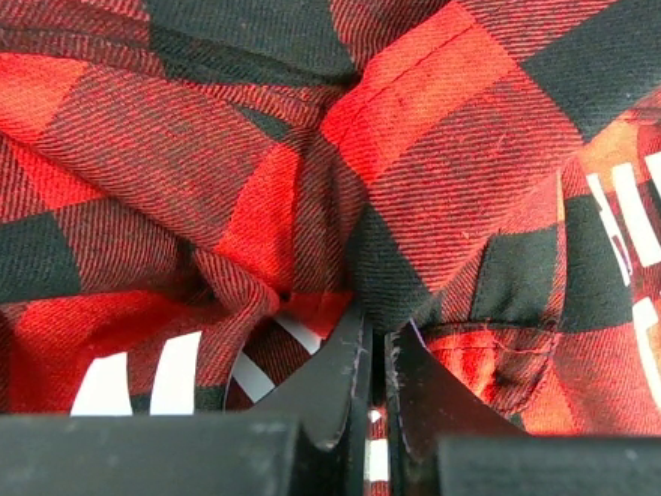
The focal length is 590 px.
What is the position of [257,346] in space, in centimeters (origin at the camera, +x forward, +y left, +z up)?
(13.6, 1.6, -2.2)

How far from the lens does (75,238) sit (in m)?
0.115

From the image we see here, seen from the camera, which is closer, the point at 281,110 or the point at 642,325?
the point at 281,110

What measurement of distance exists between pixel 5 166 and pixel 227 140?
40mm

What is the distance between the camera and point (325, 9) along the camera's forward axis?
11.9 centimetres

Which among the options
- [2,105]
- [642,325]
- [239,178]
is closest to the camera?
[2,105]

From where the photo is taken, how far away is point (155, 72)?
0.367ft

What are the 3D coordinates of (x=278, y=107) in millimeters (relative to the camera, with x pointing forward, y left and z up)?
(123, 11, 29)

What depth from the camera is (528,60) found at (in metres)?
0.113

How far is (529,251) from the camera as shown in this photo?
14.3 cm

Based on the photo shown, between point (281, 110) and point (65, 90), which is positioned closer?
point (65, 90)

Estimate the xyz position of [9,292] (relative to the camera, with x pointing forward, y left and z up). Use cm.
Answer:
(11.1, 5.8, -0.8)

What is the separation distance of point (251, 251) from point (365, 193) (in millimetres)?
27

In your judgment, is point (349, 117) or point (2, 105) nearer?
point (2, 105)

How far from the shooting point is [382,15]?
123 mm

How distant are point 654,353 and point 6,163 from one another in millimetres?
186

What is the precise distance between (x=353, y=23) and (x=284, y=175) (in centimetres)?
3.5

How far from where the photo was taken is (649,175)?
7.59 inches

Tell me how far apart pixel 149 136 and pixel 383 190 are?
0.046 meters

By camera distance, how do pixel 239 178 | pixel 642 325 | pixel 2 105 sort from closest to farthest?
1. pixel 2 105
2. pixel 239 178
3. pixel 642 325

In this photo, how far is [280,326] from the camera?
0.138m

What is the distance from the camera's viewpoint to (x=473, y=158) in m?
0.114
